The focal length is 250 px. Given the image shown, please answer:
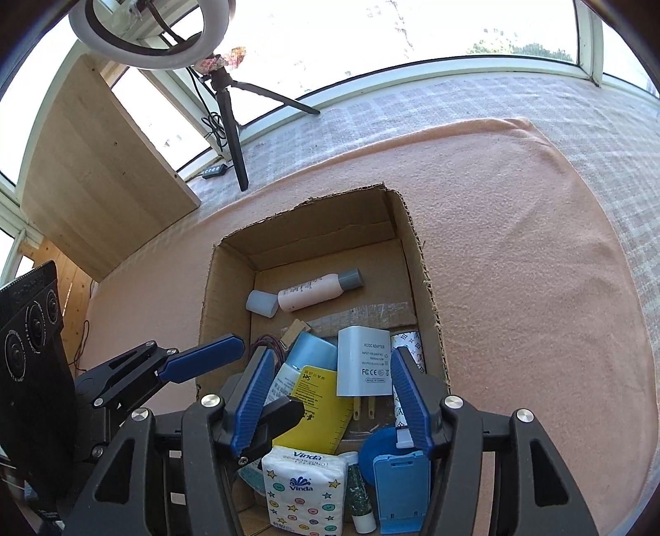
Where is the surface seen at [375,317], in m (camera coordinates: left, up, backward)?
(-0.034, -0.024, -0.195)

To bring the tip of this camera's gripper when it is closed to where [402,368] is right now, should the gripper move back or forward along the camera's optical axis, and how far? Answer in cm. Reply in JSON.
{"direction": "back", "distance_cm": 3.2}

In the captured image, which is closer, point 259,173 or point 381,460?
point 381,460

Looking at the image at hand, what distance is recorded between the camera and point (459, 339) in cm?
17.0

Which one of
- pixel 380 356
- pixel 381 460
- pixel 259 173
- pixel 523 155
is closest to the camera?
pixel 381 460

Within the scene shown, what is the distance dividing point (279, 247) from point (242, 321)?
0.256 feet

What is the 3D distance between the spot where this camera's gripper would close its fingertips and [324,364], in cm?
4.6

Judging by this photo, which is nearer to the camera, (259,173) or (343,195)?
(343,195)

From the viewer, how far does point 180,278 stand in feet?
1.092

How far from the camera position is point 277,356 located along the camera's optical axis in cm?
19.9

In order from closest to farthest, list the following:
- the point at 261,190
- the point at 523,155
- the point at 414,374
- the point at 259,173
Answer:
the point at 414,374 < the point at 523,155 < the point at 261,190 < the point at 259,173

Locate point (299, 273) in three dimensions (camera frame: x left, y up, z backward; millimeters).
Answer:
(30, 12, -241)

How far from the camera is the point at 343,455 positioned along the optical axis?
148mm

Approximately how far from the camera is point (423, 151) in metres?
0.249

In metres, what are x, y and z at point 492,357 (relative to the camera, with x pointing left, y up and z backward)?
(-0.118, -0.052, -0.154)

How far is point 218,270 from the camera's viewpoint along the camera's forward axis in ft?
0.696

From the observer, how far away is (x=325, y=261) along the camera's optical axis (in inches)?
9.26

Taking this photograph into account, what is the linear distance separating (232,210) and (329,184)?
0.153 metres

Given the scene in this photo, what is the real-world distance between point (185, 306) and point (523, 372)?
0.375 metres

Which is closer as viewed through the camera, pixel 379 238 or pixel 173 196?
pixel 379 238

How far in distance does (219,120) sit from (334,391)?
0.439 m

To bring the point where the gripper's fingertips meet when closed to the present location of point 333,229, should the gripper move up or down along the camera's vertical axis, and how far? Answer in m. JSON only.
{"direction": "up", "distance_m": 0.085}

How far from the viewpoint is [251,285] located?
253 millimetres

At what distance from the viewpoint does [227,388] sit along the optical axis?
83 millimetres

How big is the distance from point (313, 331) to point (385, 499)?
0.478 ft

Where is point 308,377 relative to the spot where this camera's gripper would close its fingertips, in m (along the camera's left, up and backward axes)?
(0.016, -0.025, -0.035)
